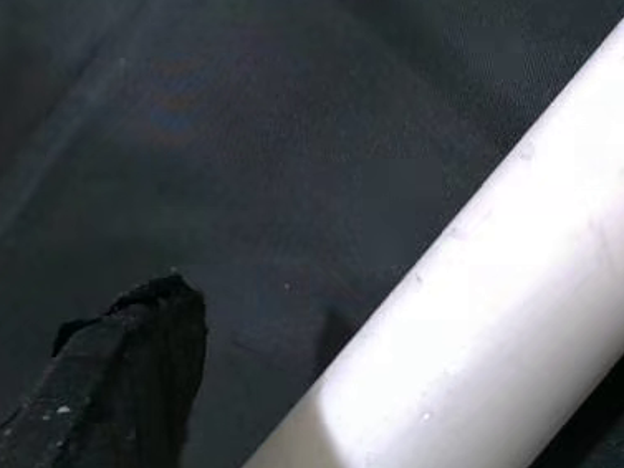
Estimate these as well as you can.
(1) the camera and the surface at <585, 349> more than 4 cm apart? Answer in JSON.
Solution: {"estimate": true}
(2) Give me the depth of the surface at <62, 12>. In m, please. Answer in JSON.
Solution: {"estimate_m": 0.162}
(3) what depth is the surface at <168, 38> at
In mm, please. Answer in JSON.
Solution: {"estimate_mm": 155}
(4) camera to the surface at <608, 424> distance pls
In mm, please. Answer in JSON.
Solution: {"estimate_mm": 109}
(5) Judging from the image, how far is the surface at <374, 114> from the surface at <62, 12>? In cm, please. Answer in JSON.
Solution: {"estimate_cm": 8.2}
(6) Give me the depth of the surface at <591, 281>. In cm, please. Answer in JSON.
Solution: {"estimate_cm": 8.3}
